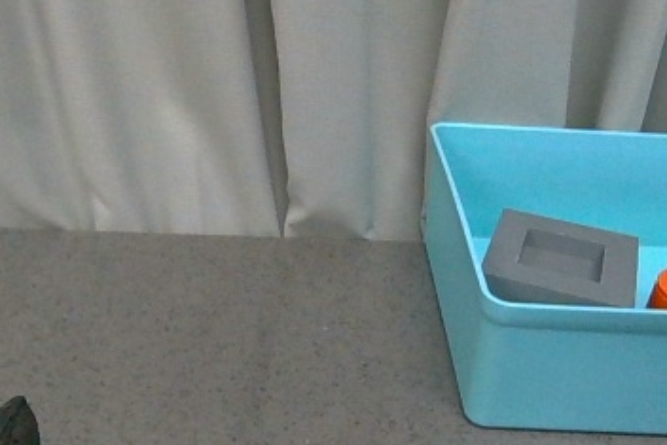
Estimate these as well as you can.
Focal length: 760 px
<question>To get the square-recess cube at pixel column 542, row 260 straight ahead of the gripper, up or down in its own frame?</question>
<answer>down</answer>
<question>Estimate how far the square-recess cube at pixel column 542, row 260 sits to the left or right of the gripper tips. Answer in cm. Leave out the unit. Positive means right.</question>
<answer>16.3</answer>
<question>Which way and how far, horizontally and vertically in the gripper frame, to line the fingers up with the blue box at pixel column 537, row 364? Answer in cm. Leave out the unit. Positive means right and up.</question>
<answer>[14.0, -19.0]</answer>
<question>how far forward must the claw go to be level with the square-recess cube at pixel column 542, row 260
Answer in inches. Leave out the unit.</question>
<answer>13.6</answer>
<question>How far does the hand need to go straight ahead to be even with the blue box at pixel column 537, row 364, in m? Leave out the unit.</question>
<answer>0.267</answer>
